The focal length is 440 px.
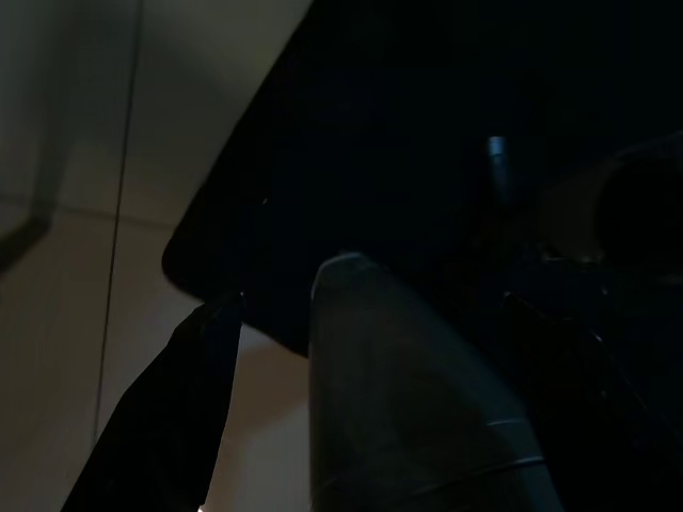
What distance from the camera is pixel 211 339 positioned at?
0.086 metres

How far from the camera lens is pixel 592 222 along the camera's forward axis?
0.947 feet

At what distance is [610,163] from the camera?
0.936 ft

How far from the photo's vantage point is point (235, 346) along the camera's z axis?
3.90 inches
